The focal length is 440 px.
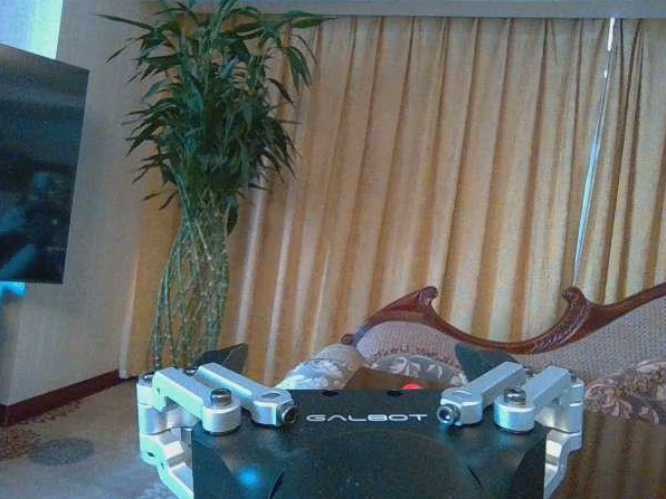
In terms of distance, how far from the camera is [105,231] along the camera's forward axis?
2.447 meters

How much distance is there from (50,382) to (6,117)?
130.1 centimetres

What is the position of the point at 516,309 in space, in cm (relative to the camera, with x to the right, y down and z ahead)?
(95.0, 31.2, 226.6)

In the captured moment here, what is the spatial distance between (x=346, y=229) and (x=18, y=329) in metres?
1.667

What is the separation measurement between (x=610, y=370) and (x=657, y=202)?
1.059 meters

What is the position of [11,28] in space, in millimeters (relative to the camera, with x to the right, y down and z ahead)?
(-1525, -1051, 2065)

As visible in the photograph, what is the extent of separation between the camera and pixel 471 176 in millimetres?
2329

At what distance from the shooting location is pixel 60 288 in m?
2.191

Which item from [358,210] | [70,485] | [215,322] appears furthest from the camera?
[358,210]

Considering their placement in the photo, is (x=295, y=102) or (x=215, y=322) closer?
(x=215, y=322)

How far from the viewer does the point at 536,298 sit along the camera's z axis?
2216mm

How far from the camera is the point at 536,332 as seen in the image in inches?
86.46

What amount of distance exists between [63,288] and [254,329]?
1.009m

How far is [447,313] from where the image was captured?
233.6cm

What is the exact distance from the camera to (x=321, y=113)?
251.7 cm

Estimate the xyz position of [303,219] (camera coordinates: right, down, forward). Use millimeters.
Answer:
(-168, -172, 2519)

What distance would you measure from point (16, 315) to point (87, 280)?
16.14 inches

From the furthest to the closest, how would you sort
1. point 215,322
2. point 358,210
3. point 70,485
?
point 358,210, point 215,322, point 70,485

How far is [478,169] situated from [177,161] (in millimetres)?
1504

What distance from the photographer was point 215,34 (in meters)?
1.845

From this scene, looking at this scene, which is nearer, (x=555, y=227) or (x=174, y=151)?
(x=174, y=151)

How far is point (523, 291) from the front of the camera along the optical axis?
88.86 inches

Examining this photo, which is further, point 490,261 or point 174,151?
point 490,261
